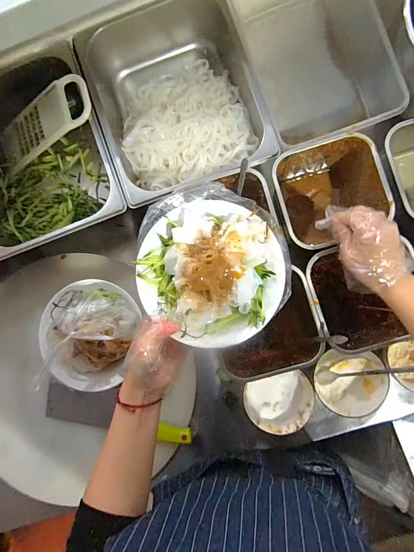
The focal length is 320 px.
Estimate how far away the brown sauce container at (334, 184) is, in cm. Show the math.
Edges: (280, 207), (385, 174)
Real span ≈ 18.5 cm
Apparent span = √((385 − 280)² + (207 − 174)²) = 110 px
Depth = focal length × real span / apparent span = 320 × 18.5 / 110 = 53.8 cm
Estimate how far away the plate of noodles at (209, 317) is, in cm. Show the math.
Edges: (135, 270), (286, 270)
Real span ≈ 18.7 cm
Apparent span = 286 − 135 = 151 px
Depth = focal length × real span / apparent span = 320 × 18.7 / 151 = 39.6 cm
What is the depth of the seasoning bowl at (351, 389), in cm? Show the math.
Edges: (313, 382), (389, 382)
Real span ≈ 12.7 cm
Apparent span = 389 − 313 = 76 px
Depth = focal length × real span / apparent span = 320 × 12.7 / 76 = 53.5 cm
